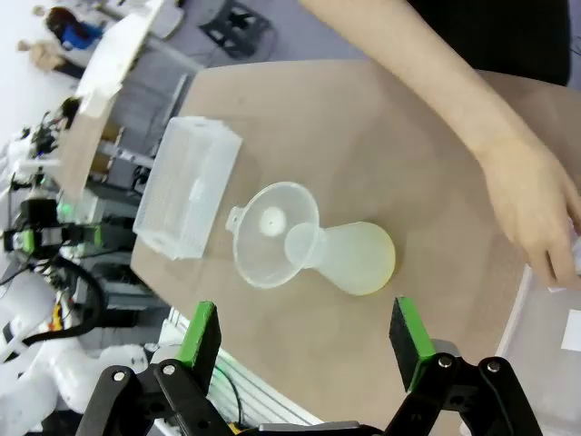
The distance between the camera and the spot at pixel (102, 257) comes out to 1.60 m.
The actual distance between the spot at pixel (153, 107) and the spot at pixel (87, 248) is close to 1.96 m.
The range from the camera to the spot at pixel (153, 107) is 2.95 m.
The 3D distance between the spot at pixel (301, 159) and the spot at pixel (485, 291) comes to 0.37 m.
